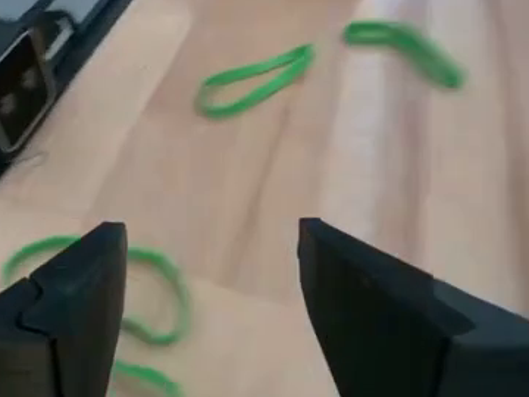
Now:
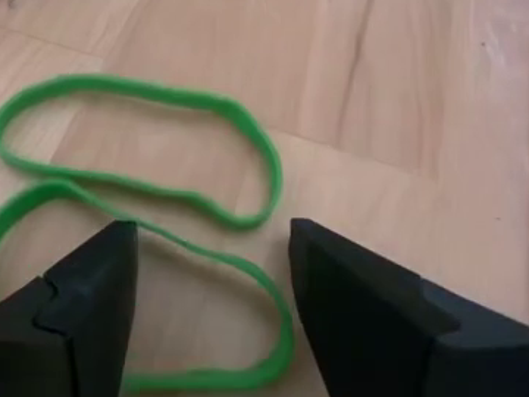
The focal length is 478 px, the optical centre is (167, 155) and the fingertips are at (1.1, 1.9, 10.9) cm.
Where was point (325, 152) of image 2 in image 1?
[221, 290]
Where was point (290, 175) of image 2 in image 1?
[195, 307]
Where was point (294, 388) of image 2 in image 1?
out of view
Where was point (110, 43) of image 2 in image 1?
[85, 209]
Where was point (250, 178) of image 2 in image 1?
[168, 307]
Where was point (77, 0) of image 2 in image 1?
[64, 177]
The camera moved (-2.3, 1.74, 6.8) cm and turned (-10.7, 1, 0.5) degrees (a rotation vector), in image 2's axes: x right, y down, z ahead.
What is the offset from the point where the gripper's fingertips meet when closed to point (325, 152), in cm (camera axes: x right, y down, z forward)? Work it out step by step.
Match in image 1: (221, 290)
Lens distortion: small
With the camera's turn undone = (221, 290) rotated by (10.7, -1, -0.5) degrees = (212, 197)
Parallax in x = 212 - 325 = -113 px
Pixels from centre = 212 - 167 = 45 px
Depth = (focal length · move right - pixels from centre · move ahead) / parallax = (478 · (-2.3) - 45 · 6.8) / (-113) = (-1099.4 - 306) / (-113) = -1405.4 / (-113) = 12.4 cm
Right of the camera = (x - centre x) · depth / focal length = (325 - 167) · 12.4 / 478 = 4.1 cm
Down from the camera = (y - centre y) · depth / focal length = (152 - 155) · 12.4 / 478 = -0.1 cm
From the fingertips = (right, down, depth) - fingertips = (4.1, -0.1, 12.4) - (1.1, 1.9, 10.9) = (3.0, -2.0, 1.5) cm
If I closed now, would that point be between the fingertips? no
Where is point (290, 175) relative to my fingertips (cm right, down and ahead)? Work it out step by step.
Match in image 1: (195, 307)
Lens distortion: small
With the camera's turn undone = (195, 307) rotated by (10.7, -1, -0.5) degrees = (187, 213)
Parallax in x = 187 - 290 = -103 px
Pixels from centre = 187 - 167 = 20 px
Depth = (focal length · move right - pixels from centre · move ahead) / parallax = (478 · (-2.3) - 20 · 6.8) / (-103) = (-1099.4 - 136) / (-103) = -1235.4 / (-103) = 12.0 cm
Right of the camera = (x - centre x) · depth / focal length = (290 - 167) · 12.0 / 478 = 3.1 cm
Down from the camera = (y - centre y) · depth / focal length = (175 - 155) · 12.0 / 478 = 0.5 cm
From the fingertips = (right, down, depth) - fingertips = (3.1, 0.5, 12.0) - (1.1, 1.9, 10.9) = (2.0, -1.4, 1.1) cm
If I closed now, would that point be between the fingertips? maybe
